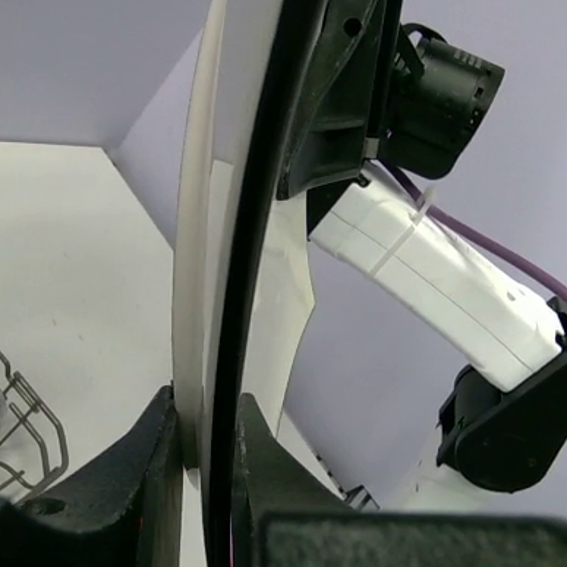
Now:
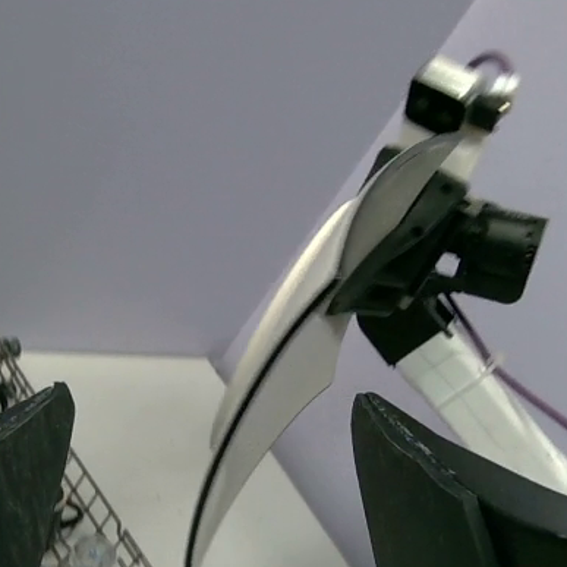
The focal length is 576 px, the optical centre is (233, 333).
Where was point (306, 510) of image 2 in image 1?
hidden
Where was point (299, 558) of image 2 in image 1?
hidden
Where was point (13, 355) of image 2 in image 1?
out of view
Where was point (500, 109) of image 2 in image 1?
moved
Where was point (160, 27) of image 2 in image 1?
out of view
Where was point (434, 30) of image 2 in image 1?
out of view
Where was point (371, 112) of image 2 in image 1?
out of view
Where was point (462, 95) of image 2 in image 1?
moved
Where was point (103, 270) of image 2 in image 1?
out of view
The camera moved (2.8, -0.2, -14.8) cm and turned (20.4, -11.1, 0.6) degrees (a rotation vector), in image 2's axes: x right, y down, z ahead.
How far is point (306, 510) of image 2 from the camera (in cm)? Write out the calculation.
In image 1: hidden, so can't triangulate
Depth by eye ≈ 99.1 cm
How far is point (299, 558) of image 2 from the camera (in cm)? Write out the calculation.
In image 1: hidden, so can't triangulate
Depth by eye ≈ 88.8 cm
